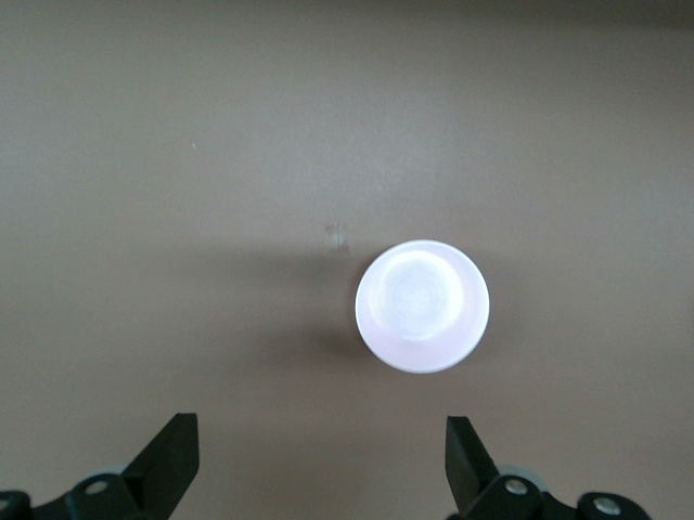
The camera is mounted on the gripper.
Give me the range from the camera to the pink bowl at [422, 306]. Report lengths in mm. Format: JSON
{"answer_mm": 417}
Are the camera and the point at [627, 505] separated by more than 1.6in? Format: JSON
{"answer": true}
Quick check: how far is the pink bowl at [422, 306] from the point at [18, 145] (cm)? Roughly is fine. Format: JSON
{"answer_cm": 41}
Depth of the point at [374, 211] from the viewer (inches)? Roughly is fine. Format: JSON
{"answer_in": 16}
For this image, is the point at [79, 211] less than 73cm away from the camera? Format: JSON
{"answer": true}
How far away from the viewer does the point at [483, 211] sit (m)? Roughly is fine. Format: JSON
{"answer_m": 0.41}
